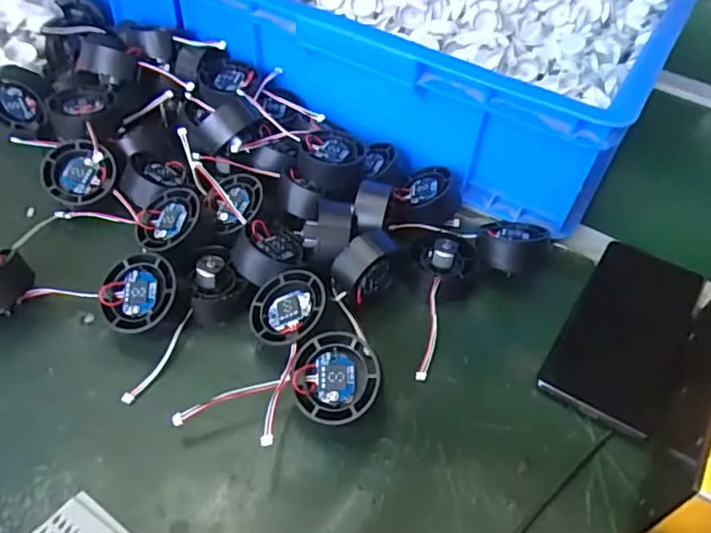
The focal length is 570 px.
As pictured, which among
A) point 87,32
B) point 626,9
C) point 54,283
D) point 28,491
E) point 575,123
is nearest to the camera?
point 28,491

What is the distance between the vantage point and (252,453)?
33.0 centimetres

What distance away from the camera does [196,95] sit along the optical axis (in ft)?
1.602

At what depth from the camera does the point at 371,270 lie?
38.4 cm

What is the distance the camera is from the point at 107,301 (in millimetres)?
365

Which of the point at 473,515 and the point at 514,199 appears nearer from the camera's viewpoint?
the point at 473,515

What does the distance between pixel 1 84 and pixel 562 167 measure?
1.568 ft

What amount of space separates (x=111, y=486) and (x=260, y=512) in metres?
0.084

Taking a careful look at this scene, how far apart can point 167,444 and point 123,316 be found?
0.286 feet

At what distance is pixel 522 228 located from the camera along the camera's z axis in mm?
439

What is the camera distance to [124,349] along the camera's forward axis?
0.372 m

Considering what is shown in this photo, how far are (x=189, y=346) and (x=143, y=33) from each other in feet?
1.025

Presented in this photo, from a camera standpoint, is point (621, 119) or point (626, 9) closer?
point (621, 119)

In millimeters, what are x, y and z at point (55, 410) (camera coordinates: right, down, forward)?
(-174, 84, 335)

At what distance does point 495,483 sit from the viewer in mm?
328

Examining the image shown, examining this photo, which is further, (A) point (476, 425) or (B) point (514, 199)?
(B) point (514, 199)

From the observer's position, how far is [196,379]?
0.364 metres

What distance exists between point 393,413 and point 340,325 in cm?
6.9

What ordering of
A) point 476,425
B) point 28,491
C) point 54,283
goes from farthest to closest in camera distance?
point 54,283
point 476,425
point 28,491

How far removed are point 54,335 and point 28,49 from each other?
1.098 ft

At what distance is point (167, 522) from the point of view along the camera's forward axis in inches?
11.81

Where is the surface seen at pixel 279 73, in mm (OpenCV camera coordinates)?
(-69, -176, 521)

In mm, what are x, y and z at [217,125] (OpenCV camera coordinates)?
(-107, -109, 443)
